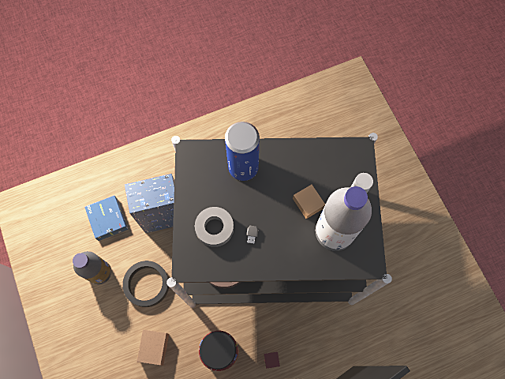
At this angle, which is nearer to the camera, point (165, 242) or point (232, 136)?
point (232, 136)

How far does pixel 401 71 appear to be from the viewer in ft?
6.804

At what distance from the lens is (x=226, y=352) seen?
1.056 meters

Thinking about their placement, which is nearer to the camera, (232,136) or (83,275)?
(232,136)

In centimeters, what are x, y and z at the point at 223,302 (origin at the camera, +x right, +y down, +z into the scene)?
(-6.4, 25.1, 117.7)

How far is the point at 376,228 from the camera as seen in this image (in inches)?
35.55

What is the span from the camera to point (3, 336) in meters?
1.530

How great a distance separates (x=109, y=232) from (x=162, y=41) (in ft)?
3.739

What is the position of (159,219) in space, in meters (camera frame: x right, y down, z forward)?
(-0.203, 0.067, 1.164)

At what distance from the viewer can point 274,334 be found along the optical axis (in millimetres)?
1165

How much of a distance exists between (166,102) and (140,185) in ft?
3.269

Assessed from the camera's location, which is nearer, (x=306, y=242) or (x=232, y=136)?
(x=232, y=136)

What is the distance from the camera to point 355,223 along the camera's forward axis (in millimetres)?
752

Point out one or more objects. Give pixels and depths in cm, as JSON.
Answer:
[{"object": "block", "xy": [308, 201], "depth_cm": 89.6}, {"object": "bottle", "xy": [91, 268], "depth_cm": 109.4}]

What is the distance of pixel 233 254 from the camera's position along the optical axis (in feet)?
2.915

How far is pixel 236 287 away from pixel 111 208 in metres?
0.381

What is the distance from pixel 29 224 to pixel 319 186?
0.718 metres

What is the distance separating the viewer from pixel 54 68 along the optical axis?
2075mm
